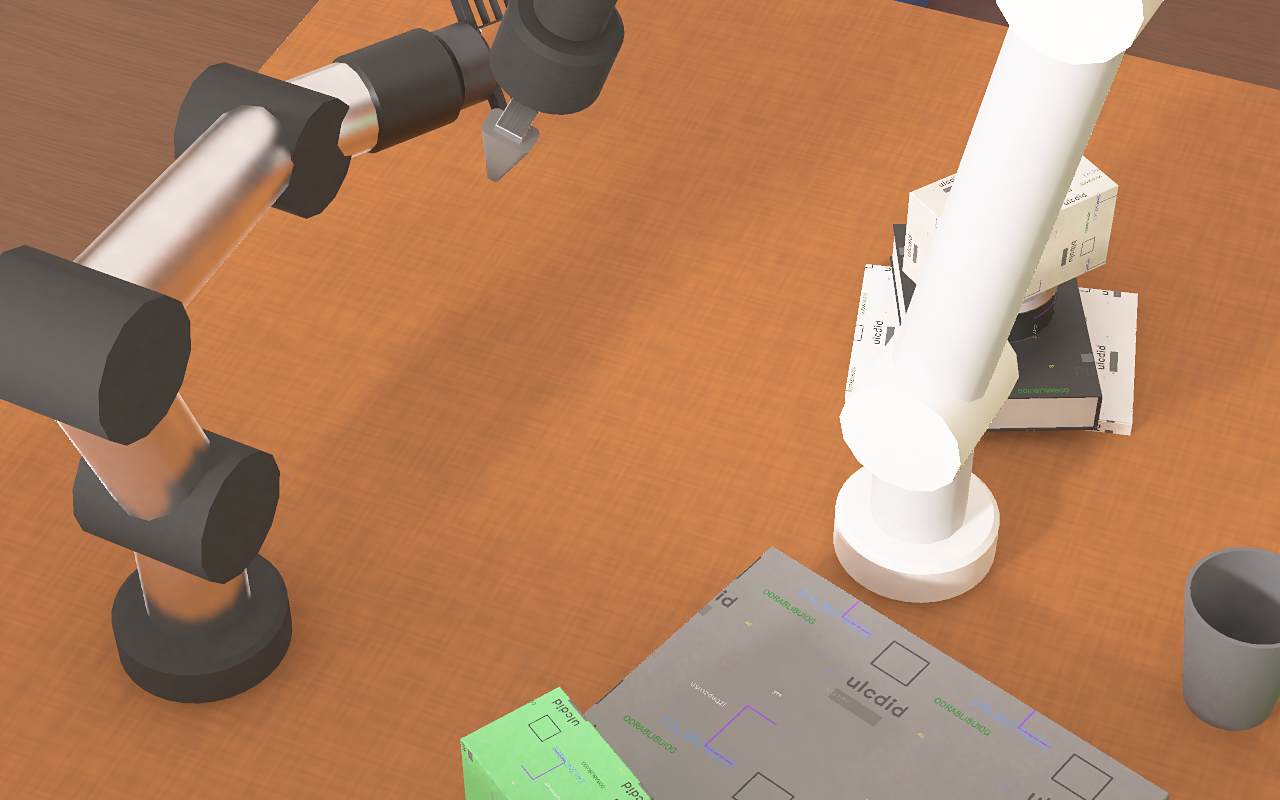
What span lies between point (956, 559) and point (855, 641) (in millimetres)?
112

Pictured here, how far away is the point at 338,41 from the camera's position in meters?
2.024

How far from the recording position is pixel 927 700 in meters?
1.463

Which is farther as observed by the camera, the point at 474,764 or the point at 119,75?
the point at 119,75

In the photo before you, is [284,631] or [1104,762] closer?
[1104,762]

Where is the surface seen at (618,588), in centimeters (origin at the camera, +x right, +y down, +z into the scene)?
(-1.4, 12.1, 160.1)

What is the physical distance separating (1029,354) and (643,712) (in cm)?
41.3

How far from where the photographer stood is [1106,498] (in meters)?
1.656

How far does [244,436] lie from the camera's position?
170.1 cm

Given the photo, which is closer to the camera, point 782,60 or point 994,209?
point 994,209

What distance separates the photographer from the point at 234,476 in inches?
56.66

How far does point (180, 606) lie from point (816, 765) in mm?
395

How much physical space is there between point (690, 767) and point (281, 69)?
0.806 metres

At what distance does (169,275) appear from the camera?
138.6 centimetres

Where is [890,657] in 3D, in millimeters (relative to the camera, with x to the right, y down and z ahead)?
(150, 154, 1486)

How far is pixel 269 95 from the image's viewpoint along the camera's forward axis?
1.647 m

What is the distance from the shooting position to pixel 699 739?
1443 mm
